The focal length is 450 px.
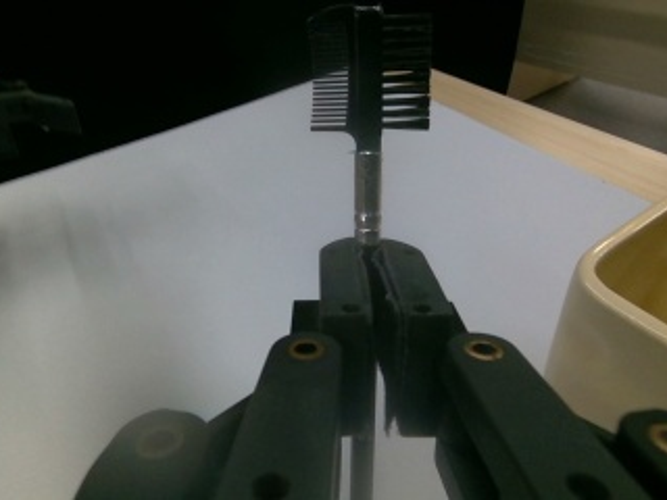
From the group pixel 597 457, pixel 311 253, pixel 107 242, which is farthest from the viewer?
pixel 107 242

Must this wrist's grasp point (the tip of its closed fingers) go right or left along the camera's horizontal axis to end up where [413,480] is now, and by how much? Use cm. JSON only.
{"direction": "right", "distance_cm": 3.0}

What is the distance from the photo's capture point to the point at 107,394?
27.0 centimetres

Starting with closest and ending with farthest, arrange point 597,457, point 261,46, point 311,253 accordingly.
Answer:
point 597,457 < point 311,253 < point 261,46

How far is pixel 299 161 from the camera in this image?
45.2 centimetres

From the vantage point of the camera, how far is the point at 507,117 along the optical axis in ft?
1.655

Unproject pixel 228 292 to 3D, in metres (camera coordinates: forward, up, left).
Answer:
(0.322, -0.030, 0.075)

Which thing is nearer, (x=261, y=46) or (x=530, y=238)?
(x=530, y=238)

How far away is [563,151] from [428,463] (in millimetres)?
344

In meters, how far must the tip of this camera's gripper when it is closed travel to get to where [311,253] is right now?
0.232

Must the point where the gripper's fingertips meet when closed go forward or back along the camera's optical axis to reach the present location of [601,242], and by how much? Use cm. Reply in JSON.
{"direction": "forward", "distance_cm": 4.1}

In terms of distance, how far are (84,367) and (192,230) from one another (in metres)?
0.141

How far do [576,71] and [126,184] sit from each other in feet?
5.060

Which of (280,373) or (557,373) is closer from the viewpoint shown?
(280,373)

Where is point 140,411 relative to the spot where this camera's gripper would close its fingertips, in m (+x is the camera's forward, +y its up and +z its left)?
(0.145, -0.087, 0.118)

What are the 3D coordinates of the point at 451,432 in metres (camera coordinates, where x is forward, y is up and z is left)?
(0.073, -0.029, -0.019)

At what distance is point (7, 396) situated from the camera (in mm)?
278

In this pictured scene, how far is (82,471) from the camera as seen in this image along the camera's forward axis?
0.768 feet

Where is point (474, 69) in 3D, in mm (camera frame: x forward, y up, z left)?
(1289, 514, -400)

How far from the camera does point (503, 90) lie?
135.0 cm

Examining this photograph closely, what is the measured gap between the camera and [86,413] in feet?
0.859

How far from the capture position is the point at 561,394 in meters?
0.174

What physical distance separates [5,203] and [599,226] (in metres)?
0.565

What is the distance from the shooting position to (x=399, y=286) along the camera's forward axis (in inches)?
3.30

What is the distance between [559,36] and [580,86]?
52.1cm

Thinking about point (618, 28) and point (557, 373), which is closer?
point (557, 373)

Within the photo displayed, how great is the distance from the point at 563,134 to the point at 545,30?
1324mm
